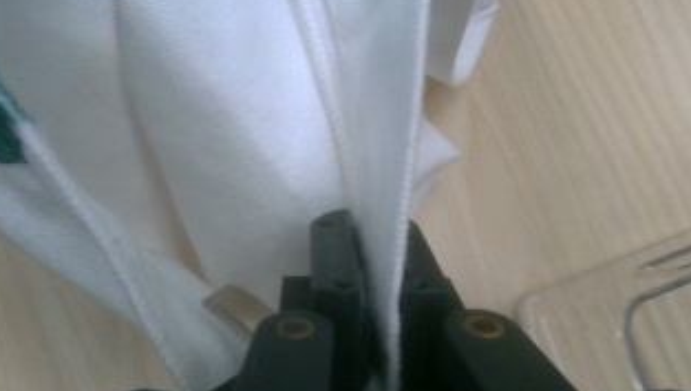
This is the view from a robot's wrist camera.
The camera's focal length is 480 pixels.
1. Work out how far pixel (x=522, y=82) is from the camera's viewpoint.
That's 0.246 metres.
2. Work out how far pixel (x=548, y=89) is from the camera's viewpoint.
That's 0.247 metres.
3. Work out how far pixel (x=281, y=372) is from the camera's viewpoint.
That's 0.061 metres.
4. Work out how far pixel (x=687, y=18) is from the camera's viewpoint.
That's 0.262 metres.
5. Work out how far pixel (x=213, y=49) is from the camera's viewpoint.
That's 0.114 metres.
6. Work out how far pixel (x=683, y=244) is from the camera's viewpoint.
That's 0.240 metres.
